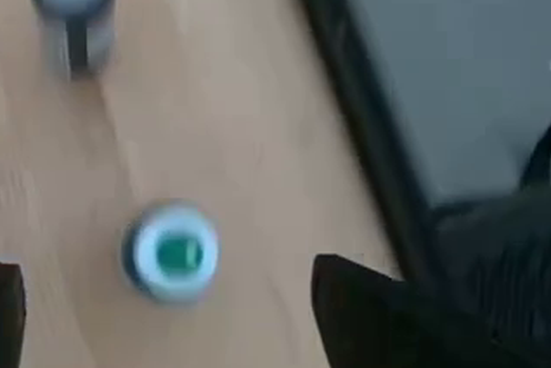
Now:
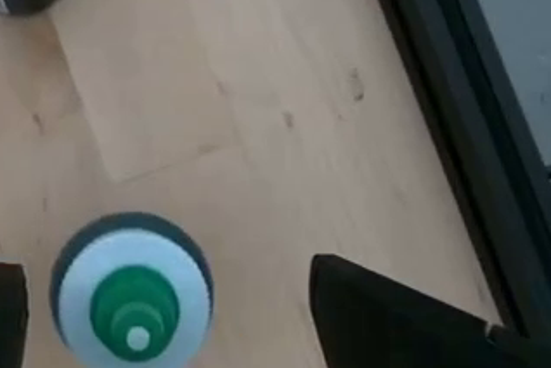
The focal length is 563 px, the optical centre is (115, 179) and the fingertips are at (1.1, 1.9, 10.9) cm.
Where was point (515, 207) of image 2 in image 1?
[416, 229]
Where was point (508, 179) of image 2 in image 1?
[411, 210]
